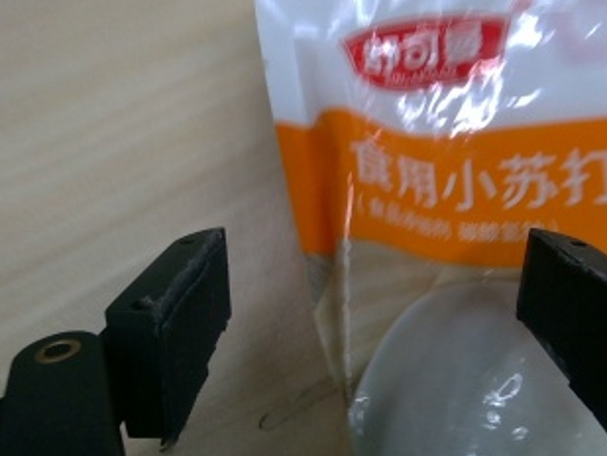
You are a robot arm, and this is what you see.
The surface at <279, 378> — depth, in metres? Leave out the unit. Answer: 0.123
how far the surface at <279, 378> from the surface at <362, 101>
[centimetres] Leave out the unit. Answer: 8.1
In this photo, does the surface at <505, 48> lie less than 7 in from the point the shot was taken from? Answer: yes
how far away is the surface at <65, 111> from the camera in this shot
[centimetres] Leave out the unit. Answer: 15.9
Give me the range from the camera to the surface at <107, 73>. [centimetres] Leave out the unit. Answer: 16.4
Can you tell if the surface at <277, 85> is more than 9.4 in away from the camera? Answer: no
